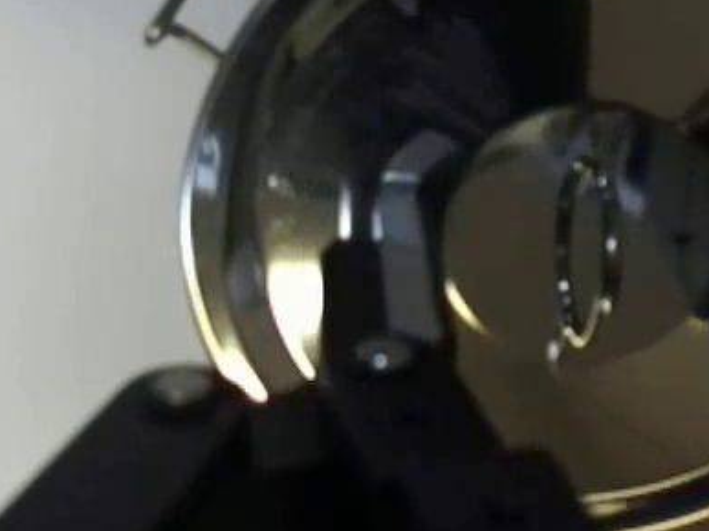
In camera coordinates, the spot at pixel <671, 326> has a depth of 18.5 cm.
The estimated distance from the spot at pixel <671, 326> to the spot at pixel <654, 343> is 0.3 cm.
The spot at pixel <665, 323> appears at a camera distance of 18.5 cm.
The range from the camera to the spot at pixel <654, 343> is 18.6 cm.
